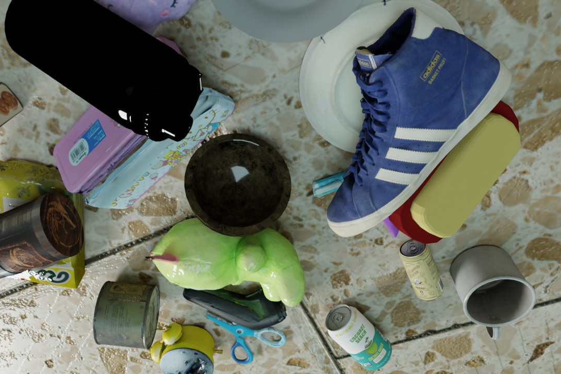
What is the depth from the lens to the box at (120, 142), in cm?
56.5
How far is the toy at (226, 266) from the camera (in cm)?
60.5
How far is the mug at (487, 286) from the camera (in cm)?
62.4
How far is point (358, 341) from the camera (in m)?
0.668
